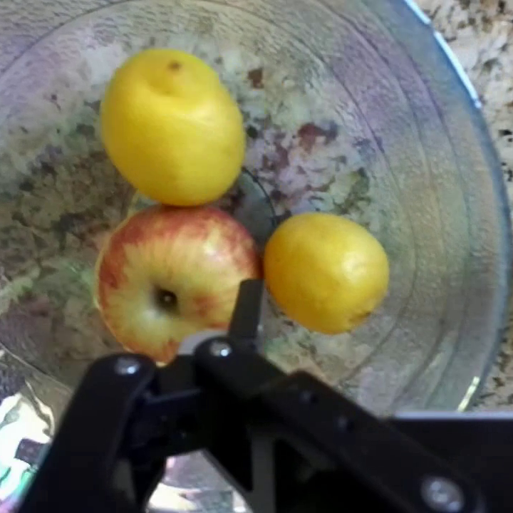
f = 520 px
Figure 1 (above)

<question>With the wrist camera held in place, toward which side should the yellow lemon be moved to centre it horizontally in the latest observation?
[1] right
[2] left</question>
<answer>1</answer>
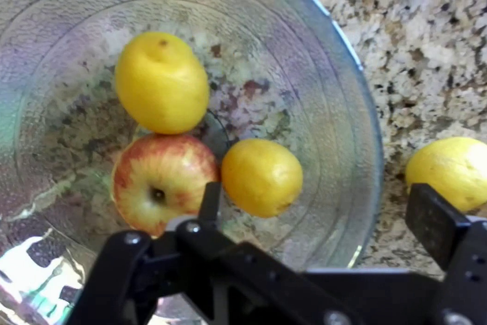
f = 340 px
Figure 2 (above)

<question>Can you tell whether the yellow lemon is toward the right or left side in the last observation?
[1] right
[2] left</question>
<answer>2</answer>
